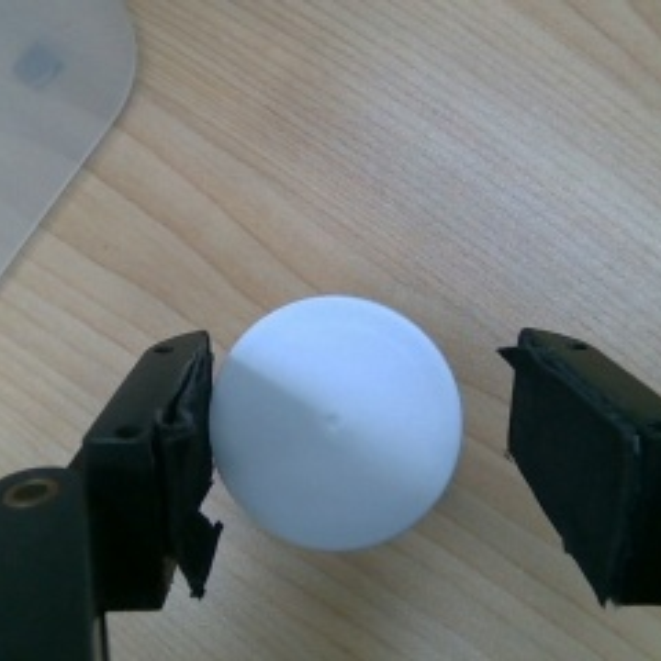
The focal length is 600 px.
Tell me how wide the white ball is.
About 3.9 centimetres.

